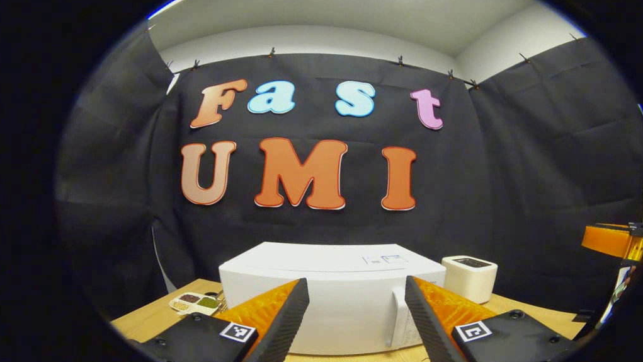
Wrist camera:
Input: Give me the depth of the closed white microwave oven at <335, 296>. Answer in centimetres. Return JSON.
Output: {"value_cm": 28.1}
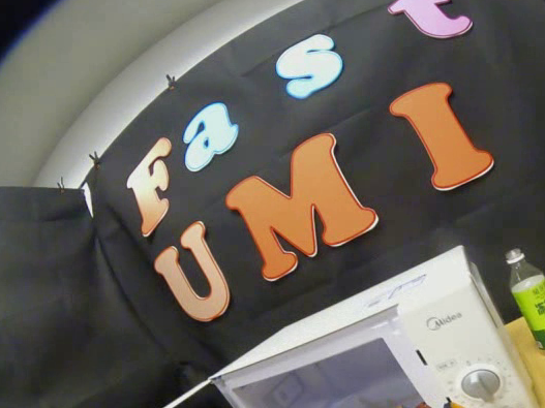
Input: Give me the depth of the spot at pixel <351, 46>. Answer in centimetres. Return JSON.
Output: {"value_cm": 82.4}
